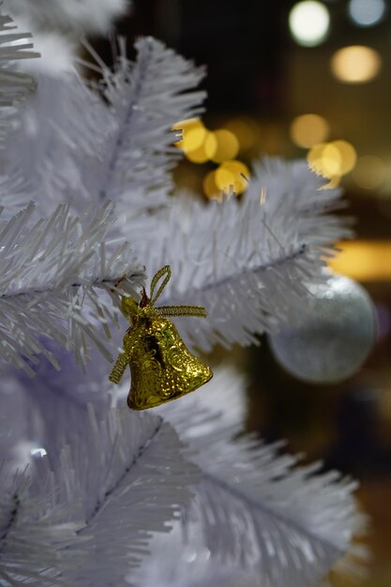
the white pine branch near 246,252 est. width:
7.1 cm
the golden bell ornament near 157,352 breadth:
3.4 cm
shallower of the golden bell ornament near 157,352 and the silver glitter bauble near 328,333:
the golden bell ornament
